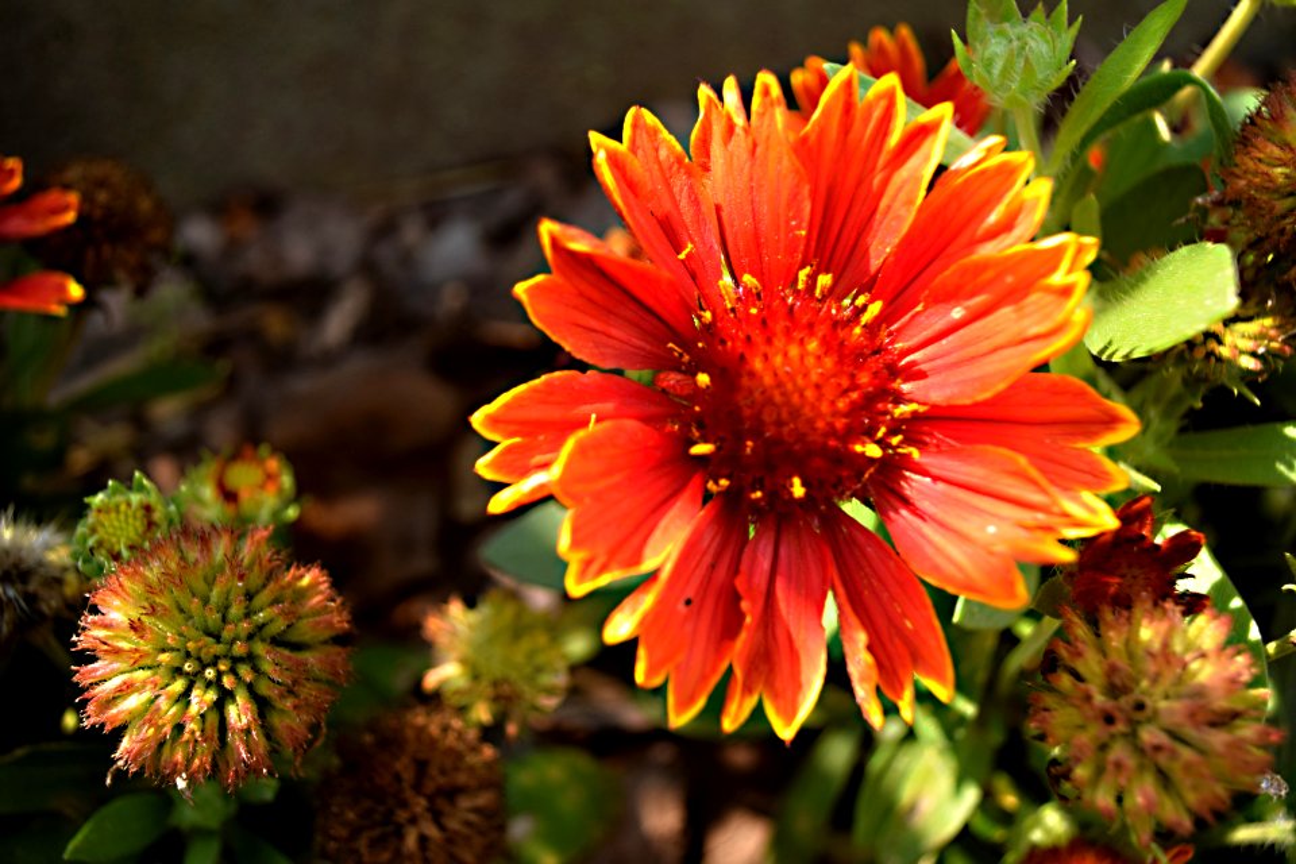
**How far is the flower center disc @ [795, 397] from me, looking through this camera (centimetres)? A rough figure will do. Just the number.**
19

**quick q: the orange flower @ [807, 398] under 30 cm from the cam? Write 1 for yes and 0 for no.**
1

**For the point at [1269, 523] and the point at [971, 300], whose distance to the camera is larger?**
point at [1269, 523]

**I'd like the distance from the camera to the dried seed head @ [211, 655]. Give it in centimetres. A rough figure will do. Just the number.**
19

